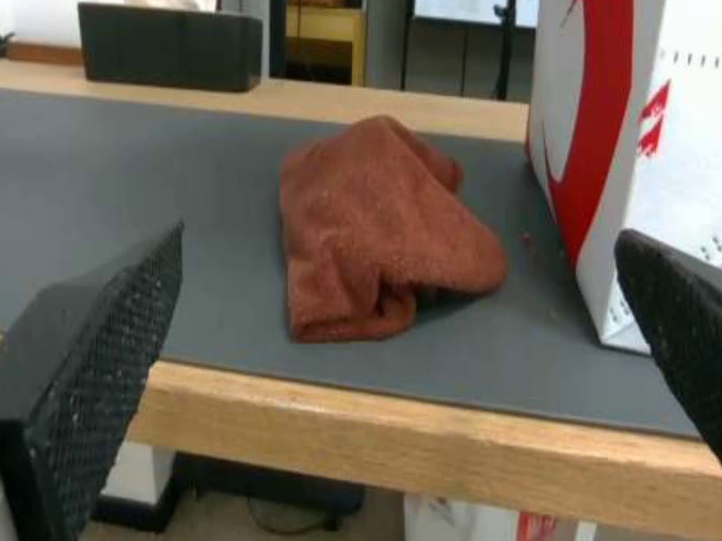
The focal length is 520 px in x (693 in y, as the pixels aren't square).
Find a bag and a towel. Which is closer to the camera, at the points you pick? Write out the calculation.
Bag: pixel (699, 107), depth ≈ 20.4 cm
Towel: pixel (378, 229), depth ≈ 22.9 cm
Compare the depths: 20.4 < 22.9
Closer to the camera: bag
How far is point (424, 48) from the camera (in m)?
2.541
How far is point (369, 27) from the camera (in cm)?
257.5
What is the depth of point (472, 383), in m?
0.207
